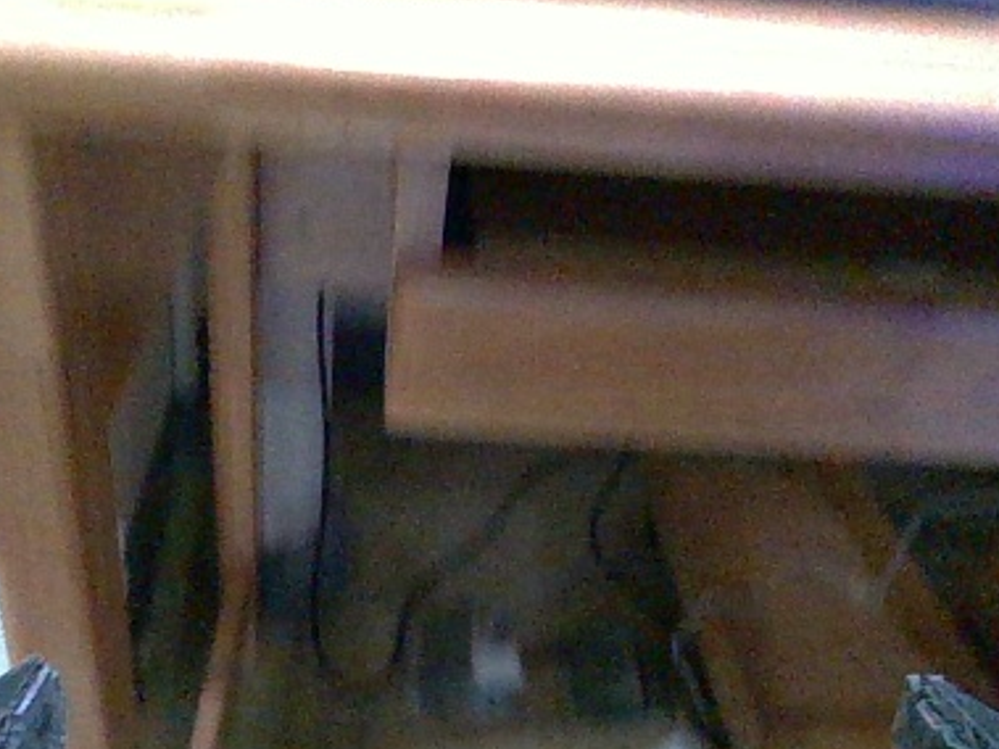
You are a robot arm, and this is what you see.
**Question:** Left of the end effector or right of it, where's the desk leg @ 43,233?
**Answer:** left

